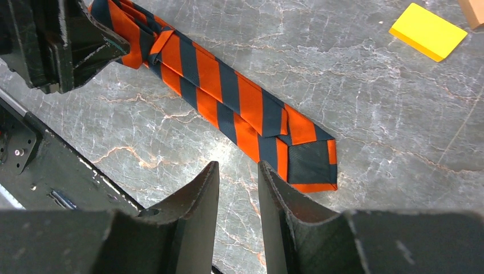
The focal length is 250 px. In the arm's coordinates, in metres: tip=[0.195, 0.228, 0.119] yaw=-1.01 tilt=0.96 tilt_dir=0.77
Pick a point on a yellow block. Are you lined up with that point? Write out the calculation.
Yellow block: pixel (420, 28)
Where the gripper would land if lowered straight down: (269, 158)
Error right in the image ≈ 0.133 m
Error up in the image ≈ 0.112 m
Image right, in the arm's axes = (cos(yaw), sin(yaw)) = (cos(-1.01), sin(-1.01)) = (0.532, -0.847)
Image up, in the arm's axes = (-sin(yaw), cos(yaw)) = (0.847, 0.532)
Move = error right × image right + error up × image up = 0.133 × (0.532, -0.847) + 0.112 × (0.847, 0.532) = (0.166, -0.053) m
New position = tip + move = (0.195, 0.228) + (0.166, -0.053) = (0.361, 0.175) m
Distance to move = √(0.166² + (-0.053)²) = 0.174 m
Lined up (within 0.02 m)? 0.174 ≥ 0.02, so no
